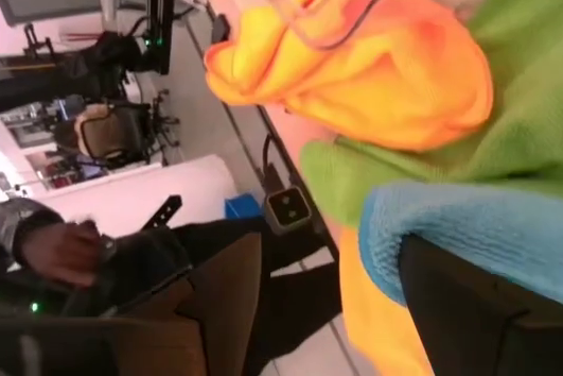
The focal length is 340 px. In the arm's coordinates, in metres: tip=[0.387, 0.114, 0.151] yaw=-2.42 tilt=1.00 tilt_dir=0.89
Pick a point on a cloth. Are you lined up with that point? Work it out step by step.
Cloth: at (411, 69)
Where the gripper would land if lowered straight down: (516, 166)
Offset right in the image ≈ -0.081 m
Offset up in the image ≈ 0.032 m
Image right, in the arm's axes = (cos(yaw), sin(yaw)) = (cos(-2.42), sin(-2.42)) = (-0.751, -0.661)
Image up, in the arm's axes = (-sin(yaw), cos(yaw)) = (0.661, -0.751)
Move = offset right × image right + offset up × image up = -0.081 × (-0.751, -0.661) + 0.032 × (0.661, -0.751) = (0.082, 0.030) m
Target = tip + move = (0.387, 0.114) + (0.082, 0.030) = (0.469, 0.144) m
Length of the move = √(0.082² + 0.030²) = 0.087 m
Lined up (within 0.02 m)? 0.087 ≥ 0.02, so no
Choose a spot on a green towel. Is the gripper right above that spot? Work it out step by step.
Green towel: at (557, 146)
Where the gripper would land if lowered straight down: (516, 166)
Offset right in the image ≈ 0.015 m
Offset up in the image ≈ 0.017 m
Image right, in the arm's axes = (cos(yaw), sin(yaw)) = (cos(-2.42), sin(-2.42)) = (-0.751, -0.661)
Image up, in the arm's axes = (-sin(yaw), cos(yaw)) = (0.661, -0.751)
Move = offset right × image right + offset up × image up = 0.015 × (-0.751, -0.661) + 0.017 × (0.661, -0.751) = (0.000, -0.023) m
Target = tip + move = (0.387, 0.114) + (0.000, -0.023) = (0.387, 0.091) m
Length of the move = √(0.000² + (-0.023)²) = 0.023 m
Lined up (within 0.02 m)? 0.023 ≥ 0.02, so no
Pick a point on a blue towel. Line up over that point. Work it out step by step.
Blue towel: at (562, 244)
Where the gripper would land if lowered straight down: (516, 166)
Offset right in the image ≈ 0.042 m
Offset up in the image ≈ 0.003 m
Image right, in the arm's axes = (cos(yaw), sin(yaw)) = (cos(-2.42), sin(-2.42)) = (-0.751, -0.661)
Image up, in the arm's axes = (-sin(yaw), cos(yaw)) = (0.661, -0.751)
Move = offset right × image right + offset up × image up = 0.042 × (-0.751, -0.661) + 0.003 × (0.661, -0.751) = (-0.030, -0.030) m
Target = tip + move = (0.387, 0.114) + (-0.030, -0.030) = (0.357, 0.084) m
Length of the move = √((-0.030)² + (-0.030)²) = 0.042 m
Lined up already (within 0.02 m)? 0.042 ≥ 0.02, so no
